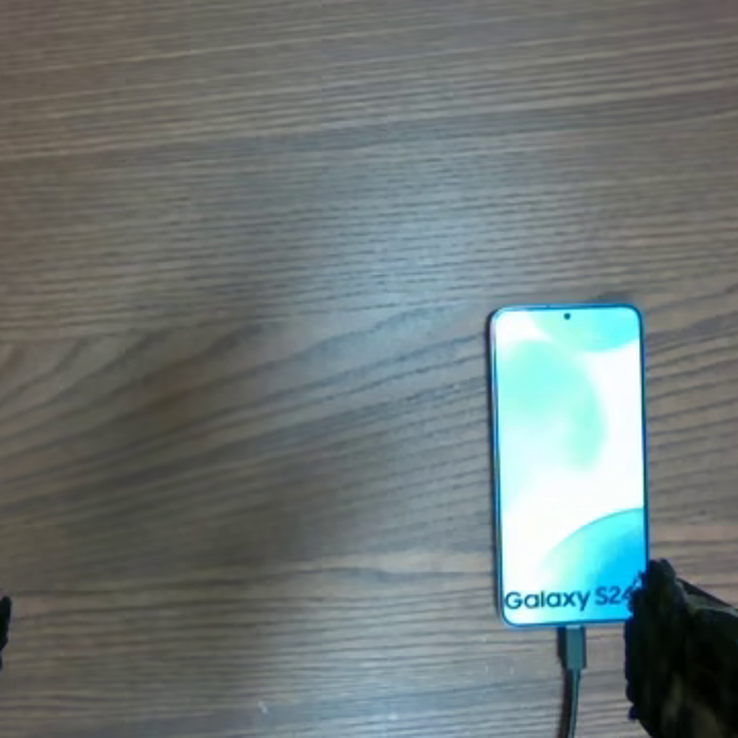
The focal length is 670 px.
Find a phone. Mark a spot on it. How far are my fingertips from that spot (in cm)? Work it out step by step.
Where the fingertips would meet: pixel (316, 606), depth ≈ 9.5 cm
Phone: pixel (564, 347), depth ≈ 32.5 cm
Ahead = object depth - fingertip depth = 32.5 - 9.5 = 23.0 cm
Right of the fingertips ≈ 11.9 cm
Down from the fingertips ≈ -4.5 cm
Total distance = √(ahead² + right² + down²) = √(23.0² + 11.9² + (-4.5)²) = 26.3 cm
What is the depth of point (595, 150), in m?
0.33
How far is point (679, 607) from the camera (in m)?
0.09
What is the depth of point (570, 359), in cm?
32.5
